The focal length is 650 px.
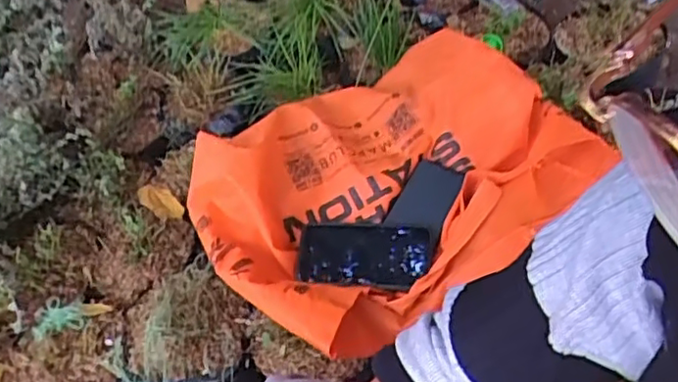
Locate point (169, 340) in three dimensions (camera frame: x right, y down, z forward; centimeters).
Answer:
(-17.8, 15.6, 68.1)

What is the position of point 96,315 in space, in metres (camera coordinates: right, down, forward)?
(-0.283, 0.146, 0.759)

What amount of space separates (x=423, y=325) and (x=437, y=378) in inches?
1.58

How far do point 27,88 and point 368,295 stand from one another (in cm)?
60.6

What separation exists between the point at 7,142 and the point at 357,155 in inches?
16.99

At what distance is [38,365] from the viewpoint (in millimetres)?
714

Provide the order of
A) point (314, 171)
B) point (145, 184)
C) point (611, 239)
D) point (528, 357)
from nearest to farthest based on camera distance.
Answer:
point (611, 239) < point (528, 357) < point (314, 171) < point (145, 184)

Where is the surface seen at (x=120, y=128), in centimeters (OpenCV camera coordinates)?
(-33.1, -9.4, 98.4)

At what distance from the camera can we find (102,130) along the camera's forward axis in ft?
3.230

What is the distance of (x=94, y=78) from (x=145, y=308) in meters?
0.527

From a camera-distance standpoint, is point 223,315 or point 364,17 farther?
point 364,17

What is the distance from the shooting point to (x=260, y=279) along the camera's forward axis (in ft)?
2.176

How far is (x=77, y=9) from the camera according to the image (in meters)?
1.121

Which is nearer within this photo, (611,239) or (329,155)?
(611,239)

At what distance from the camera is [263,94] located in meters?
0.931

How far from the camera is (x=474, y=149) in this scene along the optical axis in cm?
74.0

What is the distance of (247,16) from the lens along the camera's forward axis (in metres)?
1.008

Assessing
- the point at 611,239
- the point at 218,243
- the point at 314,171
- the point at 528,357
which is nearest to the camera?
the point at 611,239

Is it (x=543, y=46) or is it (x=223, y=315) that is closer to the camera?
(x=223, y=315)

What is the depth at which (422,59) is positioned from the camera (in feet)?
2.533

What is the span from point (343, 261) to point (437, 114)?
0.207m

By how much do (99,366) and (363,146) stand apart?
0.388m

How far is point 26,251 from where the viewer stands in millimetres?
806
